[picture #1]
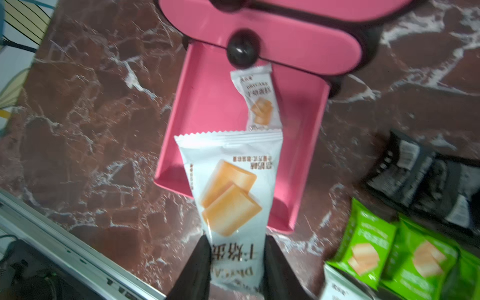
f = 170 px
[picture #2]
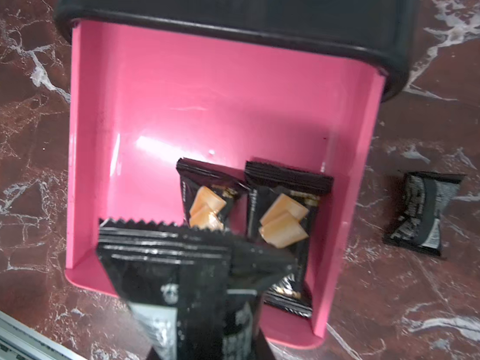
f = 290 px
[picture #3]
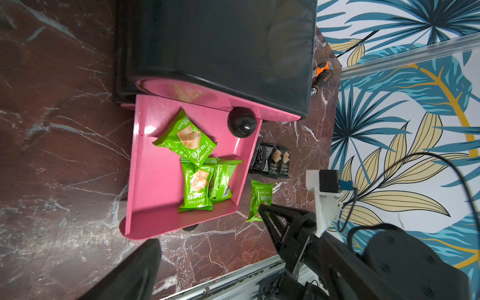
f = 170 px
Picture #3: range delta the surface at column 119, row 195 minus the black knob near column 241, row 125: 69 millimeters.
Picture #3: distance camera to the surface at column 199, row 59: 107 millimeters.
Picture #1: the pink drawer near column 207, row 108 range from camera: 239 millimeters.
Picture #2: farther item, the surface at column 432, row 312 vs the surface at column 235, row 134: The surface at column 432, row 312.
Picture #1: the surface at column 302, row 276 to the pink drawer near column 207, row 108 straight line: 235 millimeters.
